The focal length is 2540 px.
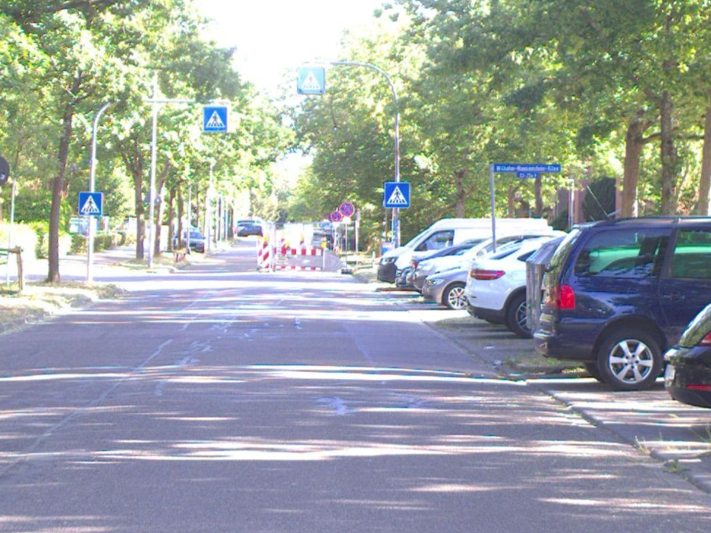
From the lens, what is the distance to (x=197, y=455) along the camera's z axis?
690 inches

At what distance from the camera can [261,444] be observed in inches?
725

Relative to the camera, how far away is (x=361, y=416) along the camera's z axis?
70.1 ft

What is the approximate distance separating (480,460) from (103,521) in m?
4.49

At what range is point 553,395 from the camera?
2534 cm

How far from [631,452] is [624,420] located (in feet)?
10.7

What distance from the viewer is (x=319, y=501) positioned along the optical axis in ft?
47.5

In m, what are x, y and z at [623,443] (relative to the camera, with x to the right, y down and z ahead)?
(2.01, 1.33, 19.10)

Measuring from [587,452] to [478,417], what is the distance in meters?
3.34

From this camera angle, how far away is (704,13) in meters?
33.1

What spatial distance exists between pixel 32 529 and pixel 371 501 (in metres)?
2.27

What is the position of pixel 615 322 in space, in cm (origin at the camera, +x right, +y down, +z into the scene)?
(262, 57, 2559)

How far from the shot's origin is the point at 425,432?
19.7 meters

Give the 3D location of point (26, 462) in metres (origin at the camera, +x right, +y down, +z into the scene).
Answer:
(-2.22, 1.31, 17.04)

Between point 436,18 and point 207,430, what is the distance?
173 feet

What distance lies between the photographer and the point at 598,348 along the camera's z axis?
84.2 feet

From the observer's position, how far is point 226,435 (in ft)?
62.6
